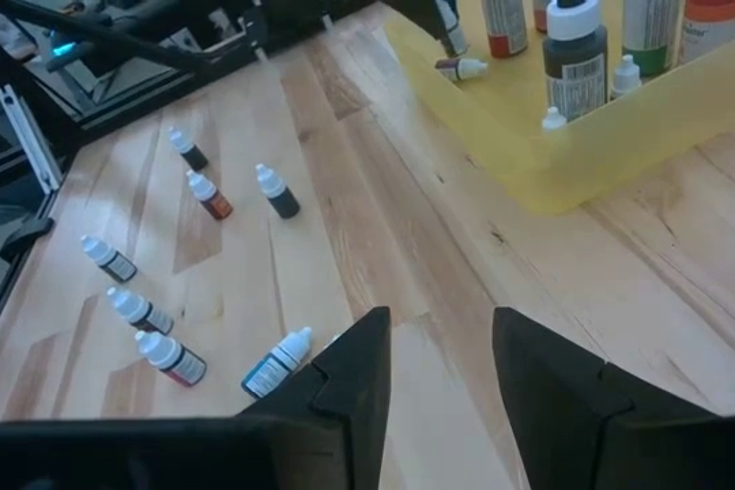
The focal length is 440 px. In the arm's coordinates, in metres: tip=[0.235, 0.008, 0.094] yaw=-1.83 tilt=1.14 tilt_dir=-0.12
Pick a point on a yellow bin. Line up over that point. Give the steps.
Yellow bin: pixel (557, 168)
Going straight down, the gripper lands at: (504, 465)
Gap right in the picture ~ 0.054 m
Gap up in the picture ~ 0.126 m
Picture right, in the arm's axes = (cos(yaw), sin(yaw)) = (cos(-1.83), sin(-1.83)) = (-0.256, -0.967)
Picture up, in the arm's axes = (-sin(yaw), cos(yaw)) = (0.967, -0.256)
Move = gap right * picture right + gap up * picture up = 0.054 * (-0.256, -0.967) + 0.126 * (0.967, -0.256) = (0.108, -0.084) m
Target = tip + move = (0.235, 0.008) + (0.108, -0.084) = (0.343, -0.076) m
Distance to move = sqrt(0.108**2 + (-0.084)**2) = 0.137 m
Lined up to begin with (within 0.02 m)? 0.137 >= 0.02, so no
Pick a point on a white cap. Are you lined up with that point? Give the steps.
White cap: pixel (576, 21)
Going straight down, the gripper lands at: (504, 465)
Gap right in the picture ~ 0.081 m
Gap up in the picture ~ 0.190 m
Picture right, in the arm's axes = (cos(yaw), sin(yaw)) = (cos(-1.83), sin(-1.83)) = (-0.256, -0.967)
Picture up, in the arm's axes = (-sin(yaw), cos(yaw)) = (0.967, -0.256)
Move = gap right * picture right + gap up * picture up = 0.081 * (-0.256, -0.967) + 0.190 * (0.967, -0.256) = (0.163, -0.127) m
Target = tip + move = (0.235, 0.008) + (0.163, -0.127) = (0.398, -0.119) m
Distance to move = sqrt(0.163**2 + (-0.127)**2) = 0.207 m
Lined up (within 0.02 m)? 0.207 >= 0.02, so no
